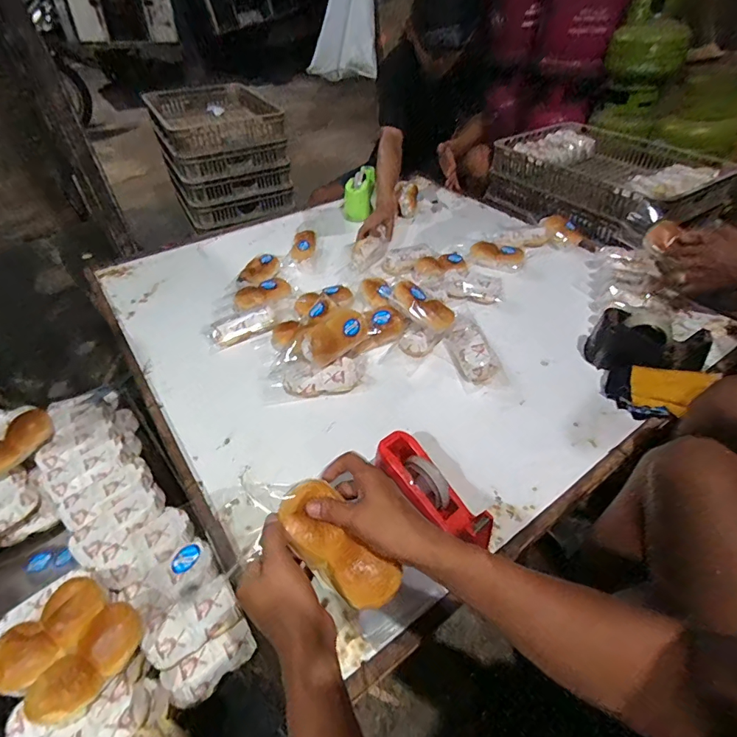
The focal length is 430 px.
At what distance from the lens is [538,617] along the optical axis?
372 millimetres

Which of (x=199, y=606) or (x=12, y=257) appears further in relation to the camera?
(x=12, y=257)

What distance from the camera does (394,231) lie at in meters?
1.207

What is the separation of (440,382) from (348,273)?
0.439 m

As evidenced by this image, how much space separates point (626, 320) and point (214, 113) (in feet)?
5.749

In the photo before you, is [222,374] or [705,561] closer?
[705,561]

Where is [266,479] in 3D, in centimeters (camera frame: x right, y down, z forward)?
(-16.9, 18.3, 70.9)

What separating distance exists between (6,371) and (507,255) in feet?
5.119

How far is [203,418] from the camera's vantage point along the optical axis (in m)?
0.813

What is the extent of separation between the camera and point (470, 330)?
89.4 cm

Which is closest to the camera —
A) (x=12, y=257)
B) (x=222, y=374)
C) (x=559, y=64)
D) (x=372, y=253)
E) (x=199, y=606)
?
(x=199, y=606)

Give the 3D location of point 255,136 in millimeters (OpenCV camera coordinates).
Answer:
(-394, -808, 1497)

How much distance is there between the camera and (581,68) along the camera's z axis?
1611mm

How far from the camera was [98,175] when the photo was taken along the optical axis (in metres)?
1.267

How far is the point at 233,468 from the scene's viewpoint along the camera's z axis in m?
0.729

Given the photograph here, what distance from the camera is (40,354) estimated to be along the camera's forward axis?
1.410m

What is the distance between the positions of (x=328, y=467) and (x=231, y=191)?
4.543ft

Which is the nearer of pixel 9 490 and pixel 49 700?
pixel 49 700

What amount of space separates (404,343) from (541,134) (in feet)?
3.393

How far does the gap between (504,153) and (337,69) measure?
159.2 centimetres

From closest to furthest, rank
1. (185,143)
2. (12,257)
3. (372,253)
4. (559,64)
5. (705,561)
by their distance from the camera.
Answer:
(705,561)
(372,253)
(185,143)
(559,64)
(12,257)

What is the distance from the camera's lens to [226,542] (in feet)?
2.094

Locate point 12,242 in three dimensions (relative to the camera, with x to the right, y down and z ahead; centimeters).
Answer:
(-161.5, -57.3, 194.5)
